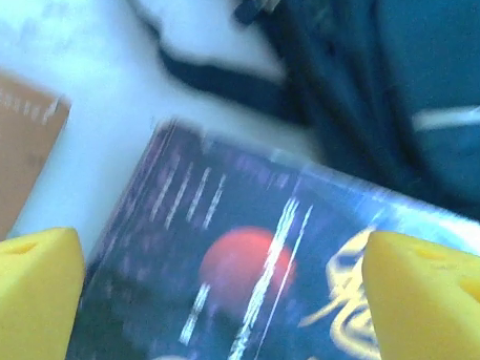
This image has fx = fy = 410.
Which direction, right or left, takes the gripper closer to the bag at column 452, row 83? right
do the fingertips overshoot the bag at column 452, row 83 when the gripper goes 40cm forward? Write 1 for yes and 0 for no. 1
